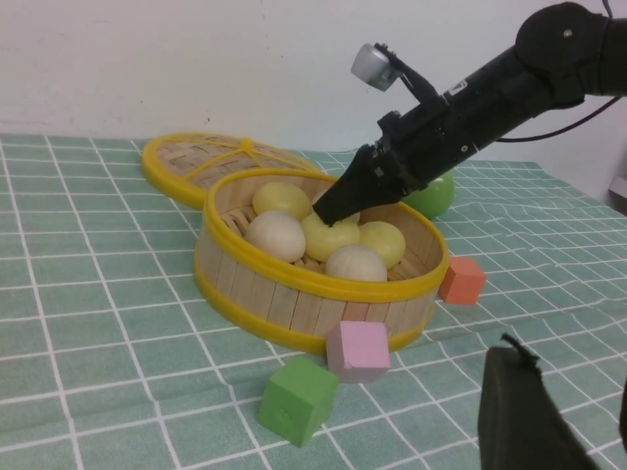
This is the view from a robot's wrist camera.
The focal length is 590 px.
Estimate depth: the steamer basket at (320,282). In millimetres, please.
Answer:
414 mm, roughly.
Kindly provide the distance between the surface at (239,103) and the surface at (450,100). In millimetres, please.
Answer:
Around 405 mm, point to point.
How far away from the viewer does the surface at (351,149) sit? In millimetres, please.
Answer:
Somewhere near 922 mm.
Check the photo: how much farther is the surface at (429,35) than the surface at (167,268)? In millimetres, please.
Answer:
It's 391 mm deeper.
For this image, determine the depth of the surface at (450,100). In millimetres, please.
Answer:
Depth: 450 mm.
Estimate the camera's range to the surface at (88,314). In millimetres, please.
Answer:
About 413 mm.
Is the surface at (253,145) at less than 1000 mm from the camera? Answer yes or no.
Answer:
Yes
